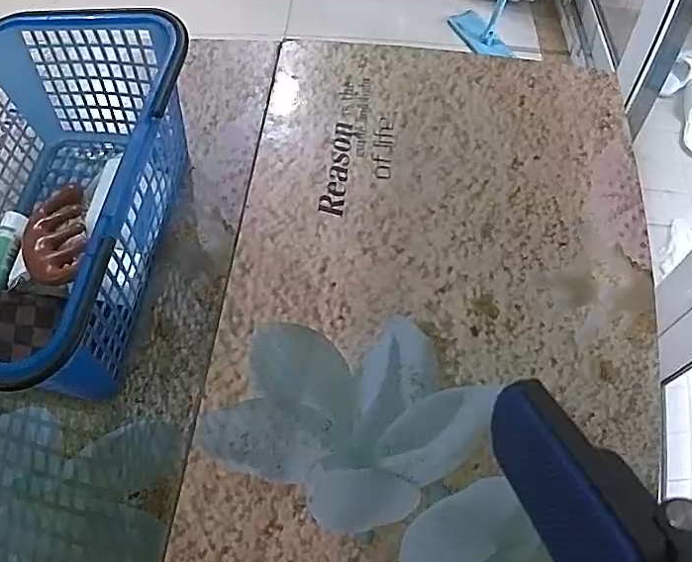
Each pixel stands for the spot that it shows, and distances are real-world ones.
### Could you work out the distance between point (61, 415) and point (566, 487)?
37.2 cm

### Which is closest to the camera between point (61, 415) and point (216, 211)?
point (61, 415)

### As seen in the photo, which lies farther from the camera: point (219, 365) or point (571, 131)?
point (571, 131)

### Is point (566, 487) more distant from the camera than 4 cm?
yes

